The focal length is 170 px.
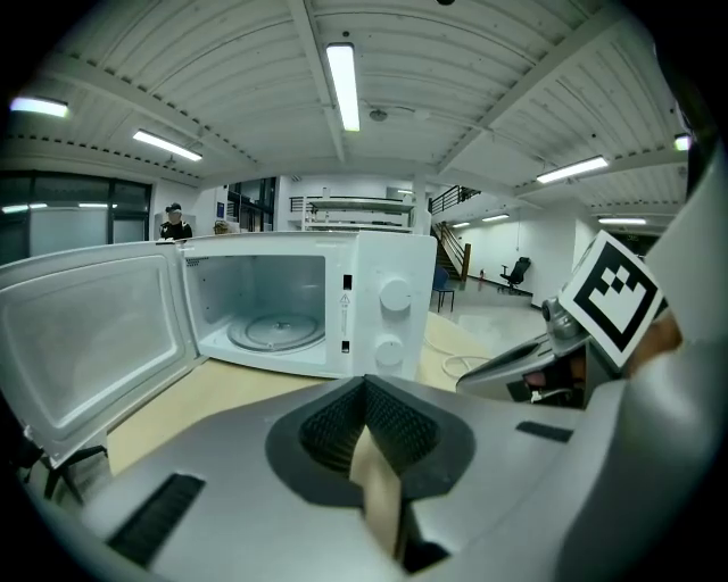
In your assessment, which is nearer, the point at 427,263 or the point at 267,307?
the point at 427,263

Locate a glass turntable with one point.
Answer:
(278, 331)

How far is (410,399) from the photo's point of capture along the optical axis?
2.76 inches

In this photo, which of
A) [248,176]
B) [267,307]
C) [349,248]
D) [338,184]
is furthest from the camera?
[338,184]

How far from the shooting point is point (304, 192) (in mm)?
5052

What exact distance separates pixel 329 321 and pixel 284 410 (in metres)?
0.196

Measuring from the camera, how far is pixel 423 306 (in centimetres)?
21.4

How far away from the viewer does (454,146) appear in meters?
2.091

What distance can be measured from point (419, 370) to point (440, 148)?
3426mm

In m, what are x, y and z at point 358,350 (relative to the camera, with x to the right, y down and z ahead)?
(-0.006, 0.081, 0.230)

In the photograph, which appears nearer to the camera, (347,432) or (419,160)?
(347,432)

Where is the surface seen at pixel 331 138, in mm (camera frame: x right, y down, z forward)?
(-514, -2512, 2212)

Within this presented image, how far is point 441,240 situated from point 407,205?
326.3 cm

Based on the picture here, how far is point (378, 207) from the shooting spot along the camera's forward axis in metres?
2.962

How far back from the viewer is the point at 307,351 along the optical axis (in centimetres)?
31.0

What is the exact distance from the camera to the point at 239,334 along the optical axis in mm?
327

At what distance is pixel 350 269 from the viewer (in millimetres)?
235

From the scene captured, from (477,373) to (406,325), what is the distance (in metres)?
0.103
